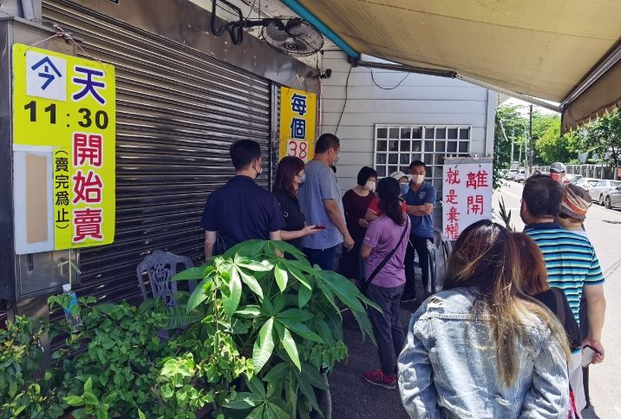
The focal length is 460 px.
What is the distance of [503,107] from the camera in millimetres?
21156

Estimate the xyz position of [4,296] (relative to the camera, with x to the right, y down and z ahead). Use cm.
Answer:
(-161, 46, 242)

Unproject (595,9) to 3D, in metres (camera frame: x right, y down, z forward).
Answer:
(1.56, -1.10, 2.52)

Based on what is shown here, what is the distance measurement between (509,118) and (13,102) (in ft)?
84.1

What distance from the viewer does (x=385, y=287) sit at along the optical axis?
141 inches

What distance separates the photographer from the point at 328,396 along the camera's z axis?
236 centimetres

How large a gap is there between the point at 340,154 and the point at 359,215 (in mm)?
2275

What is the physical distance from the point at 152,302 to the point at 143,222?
1844mm

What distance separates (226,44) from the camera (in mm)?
4680

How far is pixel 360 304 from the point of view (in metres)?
2.00

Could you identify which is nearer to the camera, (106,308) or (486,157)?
(106,308)

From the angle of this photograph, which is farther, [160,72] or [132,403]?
[160,72]

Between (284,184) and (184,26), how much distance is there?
169 cm

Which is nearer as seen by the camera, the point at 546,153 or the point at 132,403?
the point at 132,403

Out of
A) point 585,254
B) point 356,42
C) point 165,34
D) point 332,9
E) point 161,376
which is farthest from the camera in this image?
point 356,42

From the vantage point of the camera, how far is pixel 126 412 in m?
1.68

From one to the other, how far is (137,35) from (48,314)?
2.16 meters

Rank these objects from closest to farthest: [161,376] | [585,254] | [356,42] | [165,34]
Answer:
[161,376], [585,254], [165,34], [356,42]

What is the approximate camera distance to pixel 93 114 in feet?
9.30

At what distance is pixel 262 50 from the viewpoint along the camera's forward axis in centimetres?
539

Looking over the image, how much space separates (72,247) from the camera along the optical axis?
2.78 m

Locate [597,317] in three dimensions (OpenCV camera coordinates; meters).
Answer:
(1.59, 0.60, 2.54)

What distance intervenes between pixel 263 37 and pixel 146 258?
321 centimetres
